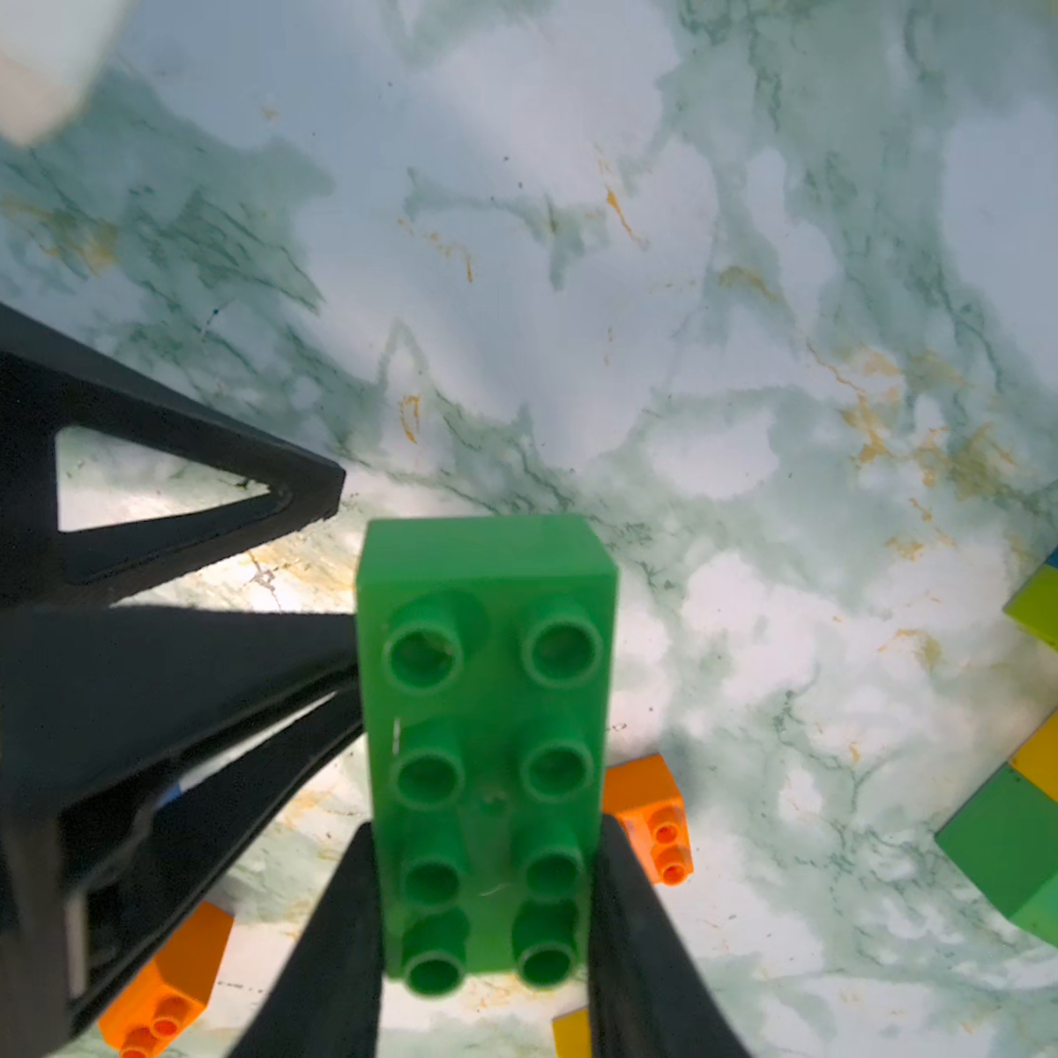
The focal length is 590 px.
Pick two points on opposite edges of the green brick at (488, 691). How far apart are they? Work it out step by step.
Physical size: about 6.4 cm
Opposite edges: (484, 517), (497, 973)
Apparent size = sqrt((497 - 484)^2 + (973 - 517)^2) = 456 px
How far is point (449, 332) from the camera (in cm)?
15.5
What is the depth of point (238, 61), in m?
0.134
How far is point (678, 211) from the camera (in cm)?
15.0
